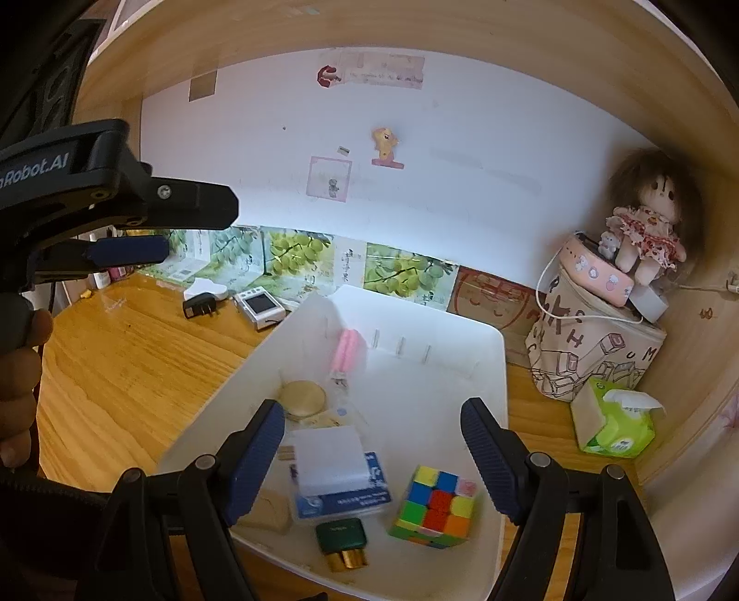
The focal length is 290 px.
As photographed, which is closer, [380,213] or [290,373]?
[290,373]

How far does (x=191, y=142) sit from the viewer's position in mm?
418

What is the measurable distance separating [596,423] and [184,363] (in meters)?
0.564

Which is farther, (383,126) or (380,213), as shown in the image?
(380,213)

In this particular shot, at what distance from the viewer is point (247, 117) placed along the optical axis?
37.7 centimetres

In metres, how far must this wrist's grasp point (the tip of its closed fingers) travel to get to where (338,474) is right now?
0.103

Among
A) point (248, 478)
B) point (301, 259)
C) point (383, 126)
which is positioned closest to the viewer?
point (248, 478)

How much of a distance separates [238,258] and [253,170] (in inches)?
7.67

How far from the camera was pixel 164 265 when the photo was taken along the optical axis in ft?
1.802

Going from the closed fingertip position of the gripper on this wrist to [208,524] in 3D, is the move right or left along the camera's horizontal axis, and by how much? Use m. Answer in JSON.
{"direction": "left", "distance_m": 0.041}

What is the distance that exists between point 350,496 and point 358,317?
241 mm

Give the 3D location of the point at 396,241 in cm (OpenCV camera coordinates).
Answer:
(3.7, -14.0, 45.4)

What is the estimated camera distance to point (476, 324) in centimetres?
34.3

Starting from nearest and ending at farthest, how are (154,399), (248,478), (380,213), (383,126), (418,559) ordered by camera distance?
(248,478), (418,559), (154,399), (383,126), (380,213)

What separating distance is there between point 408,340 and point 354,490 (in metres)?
0.223

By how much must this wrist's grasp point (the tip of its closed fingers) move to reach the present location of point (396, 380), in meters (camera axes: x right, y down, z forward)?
(0.029, 0.034, 0.241)

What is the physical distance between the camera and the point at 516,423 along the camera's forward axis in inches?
13.03

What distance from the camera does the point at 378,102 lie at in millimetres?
332

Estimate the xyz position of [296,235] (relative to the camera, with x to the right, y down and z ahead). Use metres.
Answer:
(-0.142, -0.167, 0.492)

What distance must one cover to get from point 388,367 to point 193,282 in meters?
0.433

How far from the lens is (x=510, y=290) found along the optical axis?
44.6 cm

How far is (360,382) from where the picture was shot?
0.358 meters

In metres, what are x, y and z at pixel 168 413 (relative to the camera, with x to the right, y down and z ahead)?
(-0.248, 0.104, 0.269)

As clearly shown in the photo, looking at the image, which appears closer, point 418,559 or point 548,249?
point 418,559

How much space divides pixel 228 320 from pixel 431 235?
1.164 ft

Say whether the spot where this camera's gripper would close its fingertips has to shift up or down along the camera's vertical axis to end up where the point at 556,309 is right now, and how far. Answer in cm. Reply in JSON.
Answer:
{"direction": "up", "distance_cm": 6.1}

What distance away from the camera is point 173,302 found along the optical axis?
17.34 inches
